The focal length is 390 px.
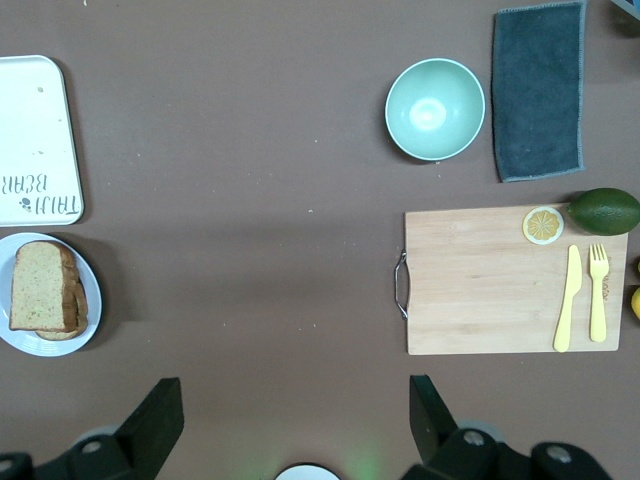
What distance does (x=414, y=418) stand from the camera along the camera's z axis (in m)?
0.142

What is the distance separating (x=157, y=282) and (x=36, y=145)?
0.294 meters

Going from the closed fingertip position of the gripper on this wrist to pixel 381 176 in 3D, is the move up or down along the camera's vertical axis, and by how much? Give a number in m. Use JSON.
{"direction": "up", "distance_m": 0.160}

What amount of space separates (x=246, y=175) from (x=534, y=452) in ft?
1.845

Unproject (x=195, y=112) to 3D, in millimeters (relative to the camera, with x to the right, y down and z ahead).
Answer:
(-196, -200, 596)

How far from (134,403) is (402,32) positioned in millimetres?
773

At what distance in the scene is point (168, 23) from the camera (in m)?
0.573

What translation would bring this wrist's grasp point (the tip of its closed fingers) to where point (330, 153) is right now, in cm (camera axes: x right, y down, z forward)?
(2.3, -19.4, 42.9)

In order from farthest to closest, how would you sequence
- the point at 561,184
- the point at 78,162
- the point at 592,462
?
the point at 78,162 → the point at 561,184 → the point at 592,462

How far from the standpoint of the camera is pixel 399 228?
1.994 ft

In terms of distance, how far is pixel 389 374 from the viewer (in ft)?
2.155

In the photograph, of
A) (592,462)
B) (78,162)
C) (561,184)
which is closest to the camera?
(592,462)

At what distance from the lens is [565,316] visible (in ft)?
1.987

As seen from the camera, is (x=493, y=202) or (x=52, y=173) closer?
(x=493, y=202)

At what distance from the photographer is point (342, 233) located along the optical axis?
0.616 meters

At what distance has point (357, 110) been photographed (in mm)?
577

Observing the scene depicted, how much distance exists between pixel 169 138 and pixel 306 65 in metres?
0.241

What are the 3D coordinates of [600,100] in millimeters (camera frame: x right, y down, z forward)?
(401, -203, 552)

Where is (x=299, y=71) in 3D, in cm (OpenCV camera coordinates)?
(-3.4, -25.2, 57.2)

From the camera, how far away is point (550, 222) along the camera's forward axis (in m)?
0.579

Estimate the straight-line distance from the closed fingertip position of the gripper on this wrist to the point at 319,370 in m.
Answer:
0.528

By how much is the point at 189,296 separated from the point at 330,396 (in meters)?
0.299

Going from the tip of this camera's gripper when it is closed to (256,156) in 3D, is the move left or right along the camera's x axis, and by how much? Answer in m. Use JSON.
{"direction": "left", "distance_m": 0.091}

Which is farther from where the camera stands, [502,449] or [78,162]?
[78,162]

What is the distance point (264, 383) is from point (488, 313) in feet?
1.300

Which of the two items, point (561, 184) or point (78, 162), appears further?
point (78, 162)

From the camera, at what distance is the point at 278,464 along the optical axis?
710 mm
